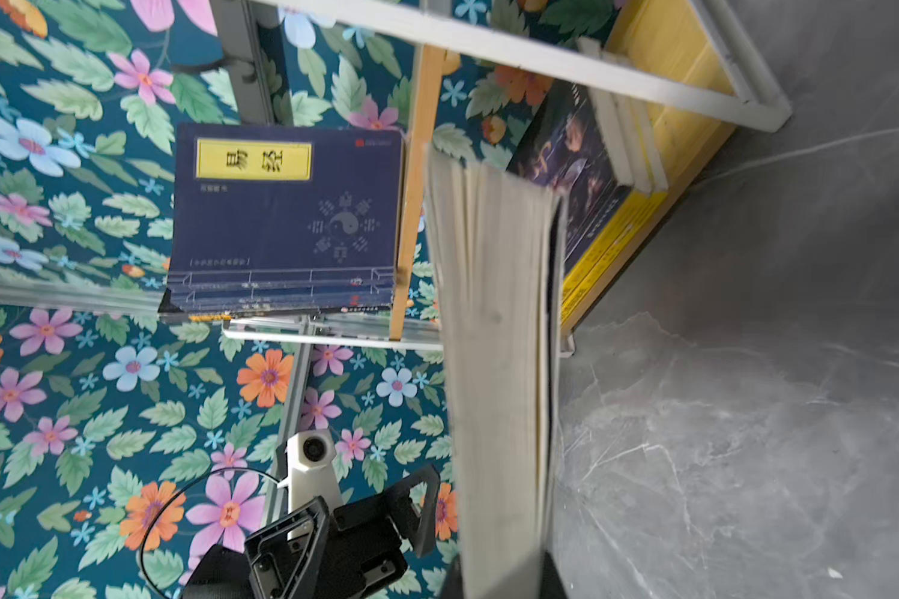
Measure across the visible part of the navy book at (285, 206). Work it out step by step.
True span ≈ 13.3 cm
Edge pixels: (283, 285), (288, 127)
Span in pixels = √((288 - 283)² + (285 - 127)²) = 158 px
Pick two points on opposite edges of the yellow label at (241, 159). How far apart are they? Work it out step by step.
True span ≈ 9.4 cm
Edge pixels: (196, 158), (310, 162)
Span in pixels = √((310 - 196)² + (162 - 158)²) = 114 px
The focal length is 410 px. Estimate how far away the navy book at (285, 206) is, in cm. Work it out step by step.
Distance = focal length × true span / span in pixels = 410 × 13.3 / 158 = 34.5 cm
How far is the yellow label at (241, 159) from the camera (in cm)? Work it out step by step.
Distance = focal length × true span / span in pixels = 410 × 9.4 / 114 = 33.8 cm
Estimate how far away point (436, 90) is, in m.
0.210
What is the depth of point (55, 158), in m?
0.564
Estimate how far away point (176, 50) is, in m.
0.460
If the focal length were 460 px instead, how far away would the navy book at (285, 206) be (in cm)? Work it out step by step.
Distance = focal length × true span / span in pixels = 460 × 13.3 / 158 = 38.7 cm
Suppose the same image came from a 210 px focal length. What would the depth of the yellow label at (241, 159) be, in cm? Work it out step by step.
Distance = focal length × true span / span in pixels = 210 × 9.4 / 114 = 17.3 cm
